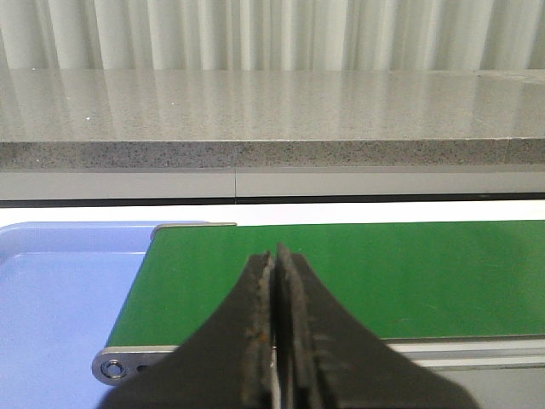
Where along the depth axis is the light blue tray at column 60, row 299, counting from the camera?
403 millimeters

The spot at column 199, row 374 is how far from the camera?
62 millimeters

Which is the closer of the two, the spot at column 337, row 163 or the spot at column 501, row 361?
The spot at column 501, row 361

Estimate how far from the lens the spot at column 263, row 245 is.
371 millimeters

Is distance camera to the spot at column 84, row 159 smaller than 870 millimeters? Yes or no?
Yes

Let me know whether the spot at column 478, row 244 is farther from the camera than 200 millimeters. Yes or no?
Yes

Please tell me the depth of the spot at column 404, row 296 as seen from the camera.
307 millimeters

